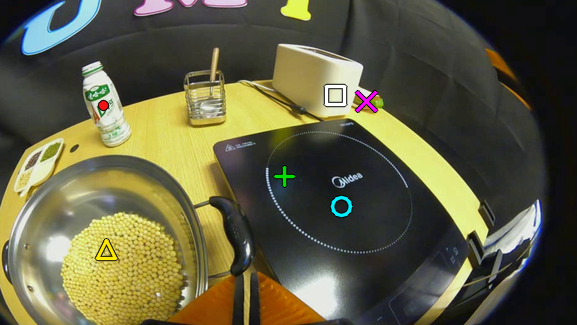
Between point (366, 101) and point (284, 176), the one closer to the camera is point (284, 176).
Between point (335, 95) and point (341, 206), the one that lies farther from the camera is point (335, 95).
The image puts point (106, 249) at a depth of fourteen centimetres.
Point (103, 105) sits twenty-two centimetres from the camera.
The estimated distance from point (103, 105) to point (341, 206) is forty-two centimetres.
